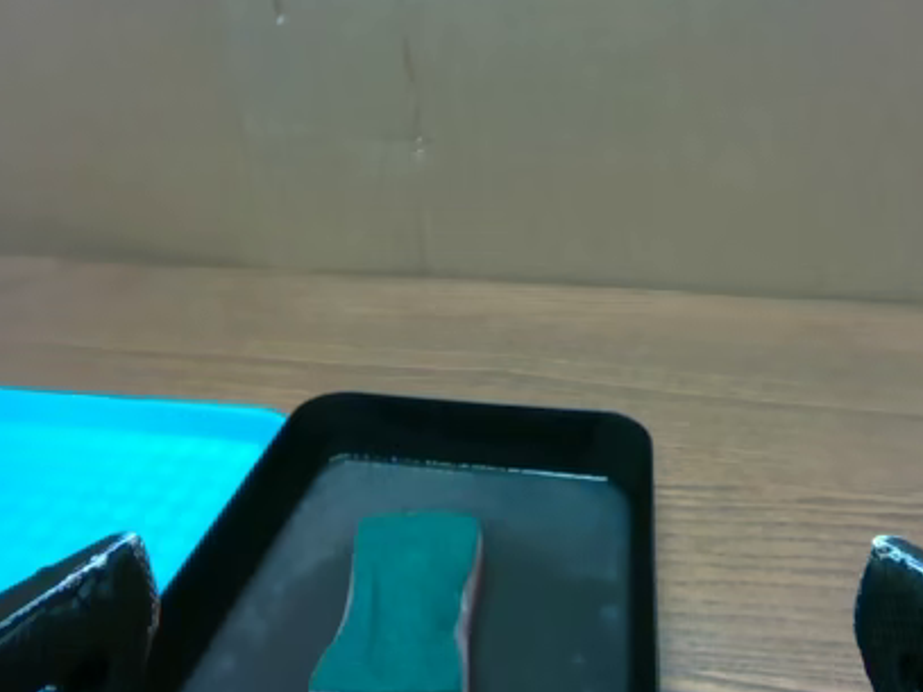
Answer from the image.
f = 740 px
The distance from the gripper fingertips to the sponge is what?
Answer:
The gap between the jaw tips and the sponge is about 8 inches.
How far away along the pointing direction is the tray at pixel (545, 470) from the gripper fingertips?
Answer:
To be level with the tray at pixel (545, 470), the gripper must still advance 10 inches.
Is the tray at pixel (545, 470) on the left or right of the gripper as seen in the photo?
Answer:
The side of the gripper that the tray at pixel (545, 470) is on is the right.
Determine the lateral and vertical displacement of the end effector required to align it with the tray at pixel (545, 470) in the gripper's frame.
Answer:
Aligning the claw with the tray at pixel (545, 470) in the gripper's frame takes 1 inch right and 7 inches down.
